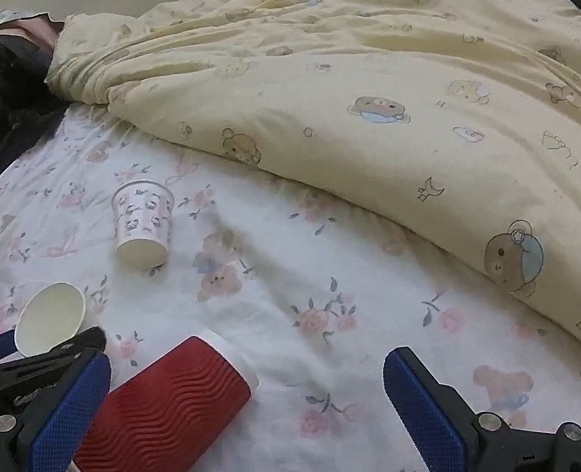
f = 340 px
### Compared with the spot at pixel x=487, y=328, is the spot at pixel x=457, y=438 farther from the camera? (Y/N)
N

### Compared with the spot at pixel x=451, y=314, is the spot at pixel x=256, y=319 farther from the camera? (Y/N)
Y

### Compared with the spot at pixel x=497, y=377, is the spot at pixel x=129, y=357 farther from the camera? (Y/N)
Y

